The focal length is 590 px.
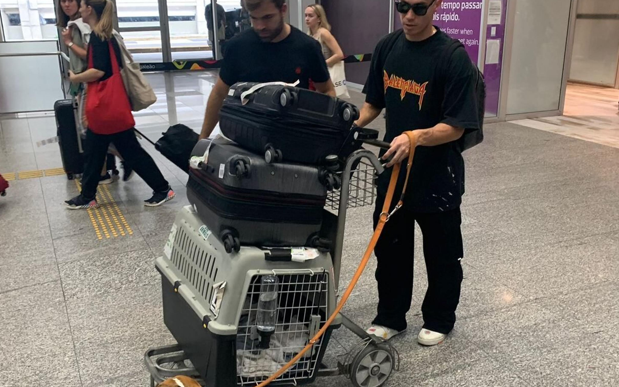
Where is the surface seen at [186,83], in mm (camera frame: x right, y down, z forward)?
(-2595, -2336, 12559)

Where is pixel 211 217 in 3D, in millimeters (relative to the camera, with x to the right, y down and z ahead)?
(-339, 85, 2029)

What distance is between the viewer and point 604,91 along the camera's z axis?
36.6 ft

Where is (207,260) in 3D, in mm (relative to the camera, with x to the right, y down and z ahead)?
(-355, 232, 2039)

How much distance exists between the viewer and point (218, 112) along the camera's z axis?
263 centimetres

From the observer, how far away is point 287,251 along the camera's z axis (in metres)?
1.96

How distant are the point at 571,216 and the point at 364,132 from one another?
2.90 metres

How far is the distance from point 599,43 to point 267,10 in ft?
36.4

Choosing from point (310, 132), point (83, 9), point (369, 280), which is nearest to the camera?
point (310, 132)

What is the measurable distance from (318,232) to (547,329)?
1.46 m

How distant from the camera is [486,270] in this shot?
11.5 ft

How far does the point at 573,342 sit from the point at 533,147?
4346 millimetres

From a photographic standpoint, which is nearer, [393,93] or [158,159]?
[393,93]

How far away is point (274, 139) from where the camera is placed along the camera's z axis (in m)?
1.91

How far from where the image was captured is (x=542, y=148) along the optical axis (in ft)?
21.8

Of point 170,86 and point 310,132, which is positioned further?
point 170,86

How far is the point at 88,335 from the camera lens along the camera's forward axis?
283 centimetres

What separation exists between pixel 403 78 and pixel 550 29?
6861mm

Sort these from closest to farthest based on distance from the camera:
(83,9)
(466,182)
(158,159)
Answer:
(83,9), (466,182), (158,159)

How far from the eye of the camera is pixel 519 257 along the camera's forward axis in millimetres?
3678

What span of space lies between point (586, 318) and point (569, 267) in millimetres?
665

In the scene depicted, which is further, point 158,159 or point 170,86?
point 170,86

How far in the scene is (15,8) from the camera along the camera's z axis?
12938 mm
